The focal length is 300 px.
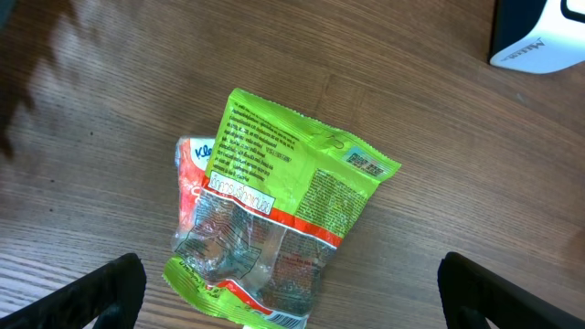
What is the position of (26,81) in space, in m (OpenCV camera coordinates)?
(-0.198, -0.062, 0.218)

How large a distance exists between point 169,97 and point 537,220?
1.324 ft

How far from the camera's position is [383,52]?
283 mm

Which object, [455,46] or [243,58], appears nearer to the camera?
[243,58]

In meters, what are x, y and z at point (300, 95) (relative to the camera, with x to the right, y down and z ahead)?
(0.006, -0.062, 0.265)

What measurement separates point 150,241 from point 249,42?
0.186 metres

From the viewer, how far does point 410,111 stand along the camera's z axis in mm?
291

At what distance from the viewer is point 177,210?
24.4 centimetres

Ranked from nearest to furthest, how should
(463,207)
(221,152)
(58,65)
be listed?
1. (221,152)
2. (58,65)
3. (463,207)

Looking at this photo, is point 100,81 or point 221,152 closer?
point 221,152

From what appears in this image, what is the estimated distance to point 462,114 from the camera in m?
0.305

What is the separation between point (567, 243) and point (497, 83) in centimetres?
20.7

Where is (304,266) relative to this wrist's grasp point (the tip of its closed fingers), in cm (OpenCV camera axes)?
(1.0, 4.5, 13.6)

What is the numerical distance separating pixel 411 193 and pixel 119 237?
264mm

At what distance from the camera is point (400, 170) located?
290 mm

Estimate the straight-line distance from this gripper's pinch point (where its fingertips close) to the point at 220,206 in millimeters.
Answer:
120

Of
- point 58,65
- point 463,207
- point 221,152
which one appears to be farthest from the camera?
point 463,207

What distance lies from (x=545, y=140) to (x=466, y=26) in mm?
159

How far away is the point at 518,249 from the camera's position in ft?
1.069

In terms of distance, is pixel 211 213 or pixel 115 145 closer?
pixel 211 213

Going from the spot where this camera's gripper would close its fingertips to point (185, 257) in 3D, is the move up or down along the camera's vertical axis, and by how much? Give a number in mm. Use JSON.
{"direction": "down", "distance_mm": 29}

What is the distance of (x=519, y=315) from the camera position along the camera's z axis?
6.3cm

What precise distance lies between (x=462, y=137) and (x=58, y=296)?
336mm

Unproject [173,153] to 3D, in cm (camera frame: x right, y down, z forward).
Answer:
(-9.9, -0.9, 24.3)

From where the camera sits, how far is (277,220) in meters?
0.212

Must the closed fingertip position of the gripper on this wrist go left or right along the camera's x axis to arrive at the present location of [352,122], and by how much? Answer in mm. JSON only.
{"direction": "right", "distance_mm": 56}

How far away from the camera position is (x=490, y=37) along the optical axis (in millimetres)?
310
